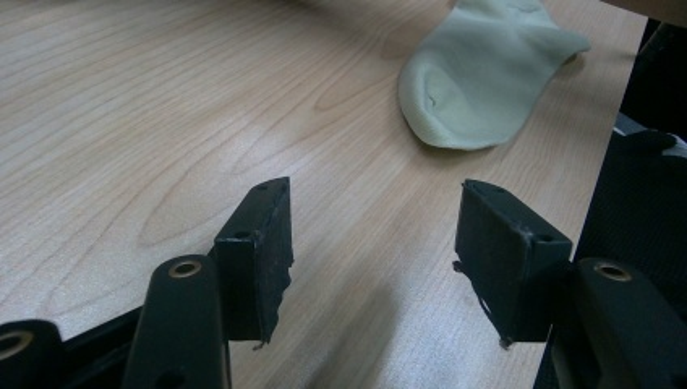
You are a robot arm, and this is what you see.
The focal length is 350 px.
Looking through the camera, the surface at 394,365 is about 4.3 in away.
Seen from the camera, the surface at 326,119 lies at a depth of 6.2 in.
Along the optical axis, the surface at 276,72 is offset behind the surface at 277,222 by 3.2 in.
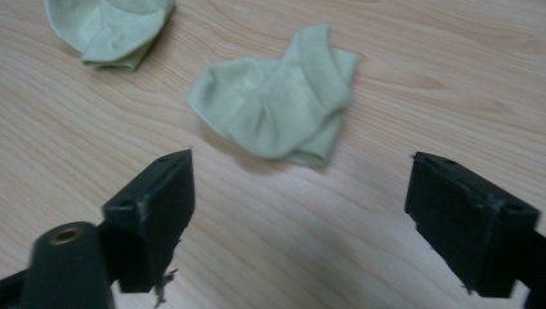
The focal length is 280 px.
Looking through the camera, the surface at 414,111 is about 6.5 in away.
Seen from the camera, the surface at 246,229 lies at a depth of 5.4 in.
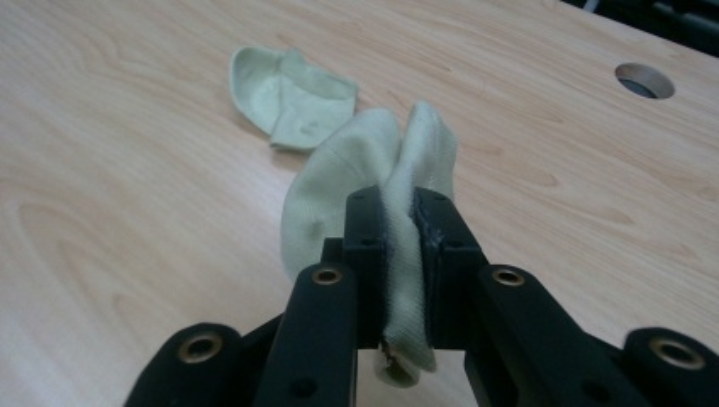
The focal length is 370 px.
Looking through the camera, the surface at 268,231 is about 8.4 in away.
Seen from the camera, the surface at 606,226 lies at a depth of 9.2 in.
